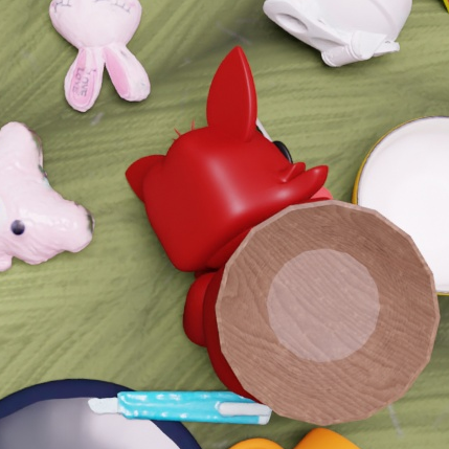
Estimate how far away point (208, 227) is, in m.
0.54
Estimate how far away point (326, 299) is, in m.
0.50
